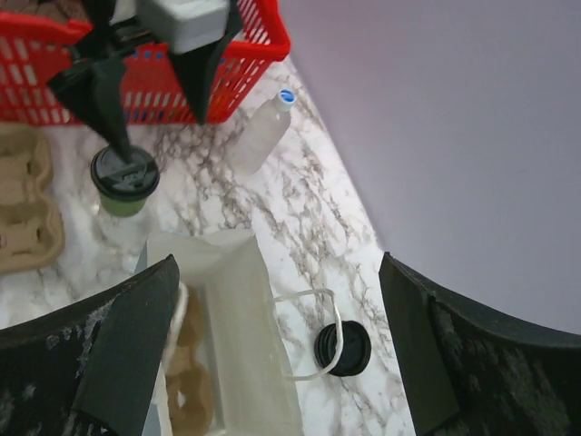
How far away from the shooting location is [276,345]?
36.6 centimetres

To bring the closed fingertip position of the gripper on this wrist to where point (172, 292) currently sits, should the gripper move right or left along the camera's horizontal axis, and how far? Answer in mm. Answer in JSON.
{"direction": "left", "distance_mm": 42}

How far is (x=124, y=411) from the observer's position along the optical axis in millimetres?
101

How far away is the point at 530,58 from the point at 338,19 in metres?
0.421

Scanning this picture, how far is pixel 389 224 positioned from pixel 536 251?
0.956 feet

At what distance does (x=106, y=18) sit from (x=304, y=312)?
1.784ft

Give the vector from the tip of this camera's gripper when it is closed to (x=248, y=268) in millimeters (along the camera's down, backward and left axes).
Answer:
(35, -253, 44)

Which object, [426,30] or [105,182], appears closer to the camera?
[105,182]

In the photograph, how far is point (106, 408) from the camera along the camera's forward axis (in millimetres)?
91

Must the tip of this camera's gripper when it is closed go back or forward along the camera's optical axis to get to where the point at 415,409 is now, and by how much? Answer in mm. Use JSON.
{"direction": "back", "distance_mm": 40}

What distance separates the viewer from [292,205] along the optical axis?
0.744 meters

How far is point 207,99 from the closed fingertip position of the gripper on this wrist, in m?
0.256

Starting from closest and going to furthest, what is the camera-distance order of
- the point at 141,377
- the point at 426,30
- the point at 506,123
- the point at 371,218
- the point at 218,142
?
1. the point at 141,377
2. the point at 506,123
3. the point at 426,30
4. the point at 218,142
5. the point at 371,218

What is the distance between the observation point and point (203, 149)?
2.294 ft

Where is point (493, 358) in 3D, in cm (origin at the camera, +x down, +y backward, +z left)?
(2.6, -6.6, -3.7)

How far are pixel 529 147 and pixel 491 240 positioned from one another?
0.164 meters

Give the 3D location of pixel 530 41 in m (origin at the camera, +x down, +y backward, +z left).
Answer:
(-0.252, -0.498, -0.336)

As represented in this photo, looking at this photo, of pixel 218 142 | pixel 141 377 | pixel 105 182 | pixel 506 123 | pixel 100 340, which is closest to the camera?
pixel 100 340

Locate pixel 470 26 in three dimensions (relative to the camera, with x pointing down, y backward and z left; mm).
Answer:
(-306, -559, -282)

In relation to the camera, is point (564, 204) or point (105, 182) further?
point (564, 204)

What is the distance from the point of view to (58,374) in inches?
2.88

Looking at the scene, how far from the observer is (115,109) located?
0.882ft

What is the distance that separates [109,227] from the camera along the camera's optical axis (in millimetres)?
566

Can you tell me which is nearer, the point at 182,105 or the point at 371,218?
the point at 182,105

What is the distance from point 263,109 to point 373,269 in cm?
41.2

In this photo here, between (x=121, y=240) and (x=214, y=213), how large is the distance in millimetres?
165

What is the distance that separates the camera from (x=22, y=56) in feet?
1.452
